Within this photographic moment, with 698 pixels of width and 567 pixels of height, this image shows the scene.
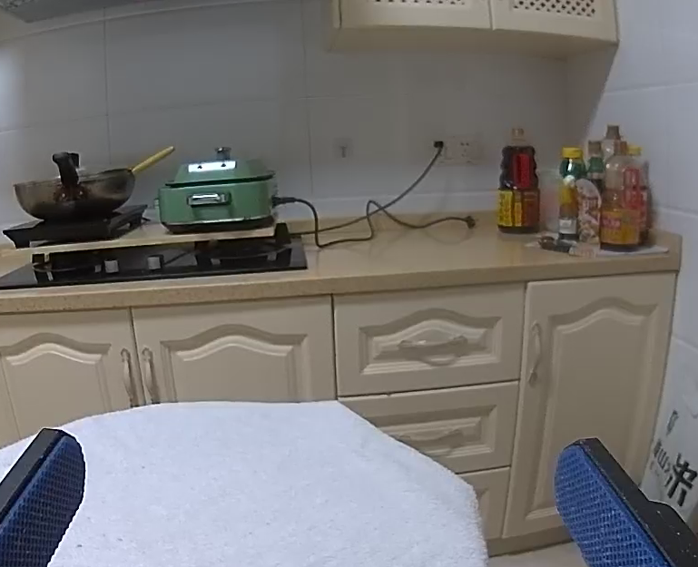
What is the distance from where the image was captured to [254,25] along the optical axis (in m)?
1.561

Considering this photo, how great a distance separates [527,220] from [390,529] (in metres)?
1.253

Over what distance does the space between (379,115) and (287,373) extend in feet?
2.799

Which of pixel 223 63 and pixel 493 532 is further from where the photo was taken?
pixel 223 63

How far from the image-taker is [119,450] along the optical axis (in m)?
0.563

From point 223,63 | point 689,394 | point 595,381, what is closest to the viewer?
point 689,394

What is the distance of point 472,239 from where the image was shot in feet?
4.830

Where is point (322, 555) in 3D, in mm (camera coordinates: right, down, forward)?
(-18, 206, 403)

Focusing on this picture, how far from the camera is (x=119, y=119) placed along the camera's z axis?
156.9 centimetres

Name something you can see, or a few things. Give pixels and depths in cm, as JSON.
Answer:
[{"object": "stove", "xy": [143, 263], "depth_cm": 122.0}]

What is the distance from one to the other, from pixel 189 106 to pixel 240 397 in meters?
0.890

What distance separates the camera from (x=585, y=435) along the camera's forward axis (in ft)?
4.366

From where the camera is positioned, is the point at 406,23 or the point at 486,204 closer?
the point at 406,23

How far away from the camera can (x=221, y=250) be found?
1291 mm

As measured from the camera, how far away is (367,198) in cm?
169.8

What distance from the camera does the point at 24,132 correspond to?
1534mm

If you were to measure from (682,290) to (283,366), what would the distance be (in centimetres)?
95.3

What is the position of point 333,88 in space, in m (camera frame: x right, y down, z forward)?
(-0.041, -0.572, 1.624)
